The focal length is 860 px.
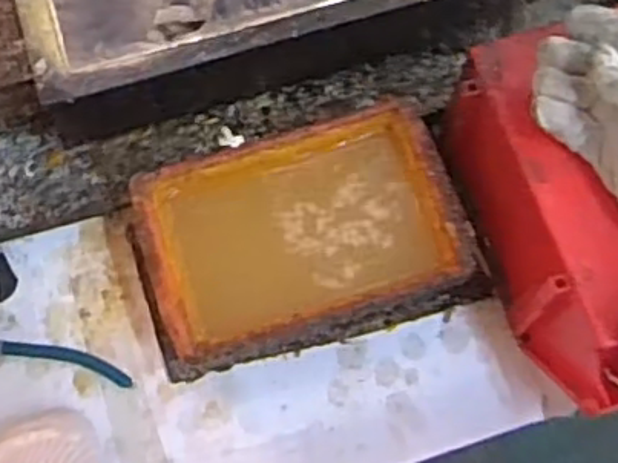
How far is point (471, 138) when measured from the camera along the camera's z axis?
1.907ft

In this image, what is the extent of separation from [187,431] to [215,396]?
3.0cm

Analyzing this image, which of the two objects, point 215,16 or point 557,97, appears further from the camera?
point 215,16

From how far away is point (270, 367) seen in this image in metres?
0.597

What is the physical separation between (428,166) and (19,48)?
0.962 feet

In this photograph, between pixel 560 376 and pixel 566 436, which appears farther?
pixel 566 436

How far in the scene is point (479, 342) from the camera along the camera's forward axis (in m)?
0.610

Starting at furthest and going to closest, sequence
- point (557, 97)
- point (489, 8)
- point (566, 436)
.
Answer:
point (566, 436)
point (489, 8)
point (557, 97)

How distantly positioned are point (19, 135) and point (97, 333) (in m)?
0.167

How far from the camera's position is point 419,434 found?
57.5 cm

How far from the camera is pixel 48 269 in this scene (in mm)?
624

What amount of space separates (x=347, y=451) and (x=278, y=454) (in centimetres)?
4.6

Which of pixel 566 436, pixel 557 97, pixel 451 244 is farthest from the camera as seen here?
pixel 566 436

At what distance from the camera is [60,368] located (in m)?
0.598

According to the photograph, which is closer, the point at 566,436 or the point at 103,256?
the point at 103,256

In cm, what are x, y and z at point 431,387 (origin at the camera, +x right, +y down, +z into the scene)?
(8.5, 10.8, 59.7)

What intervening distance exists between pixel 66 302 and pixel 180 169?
0.132 m

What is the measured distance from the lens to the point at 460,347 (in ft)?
1.997

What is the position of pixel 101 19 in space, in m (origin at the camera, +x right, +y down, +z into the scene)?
(-0.143, -0.147, 0.596)

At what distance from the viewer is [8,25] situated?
60.2cm

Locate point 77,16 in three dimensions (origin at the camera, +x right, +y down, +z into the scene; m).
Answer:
(-0.160, -0.149, 0.596)

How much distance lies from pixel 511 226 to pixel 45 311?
33.1cm

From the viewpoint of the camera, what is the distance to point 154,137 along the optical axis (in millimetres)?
654
